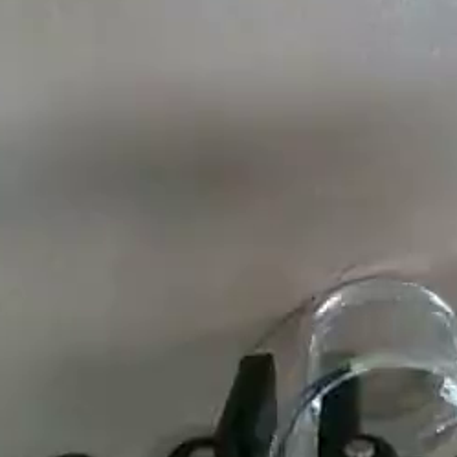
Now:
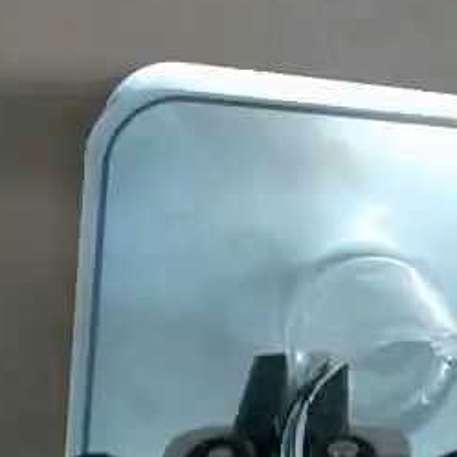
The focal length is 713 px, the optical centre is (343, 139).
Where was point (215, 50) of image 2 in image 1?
out of view
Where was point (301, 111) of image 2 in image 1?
out of view
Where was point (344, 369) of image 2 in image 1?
on the gripper
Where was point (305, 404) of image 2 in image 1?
on the gripper
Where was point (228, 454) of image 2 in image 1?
on the gripper
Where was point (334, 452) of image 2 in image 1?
on the gripper
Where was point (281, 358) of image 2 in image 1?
on the gripper
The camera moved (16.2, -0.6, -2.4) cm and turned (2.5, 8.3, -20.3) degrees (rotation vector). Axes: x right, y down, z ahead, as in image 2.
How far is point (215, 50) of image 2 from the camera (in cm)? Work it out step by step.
In image 1: out of view, so can't triangulate
Estimated depth ≈ 22.0 cm
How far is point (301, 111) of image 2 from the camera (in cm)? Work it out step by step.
In image 1: out of view, so can't triangulate
Estimated depth ≈ 19.2 cm
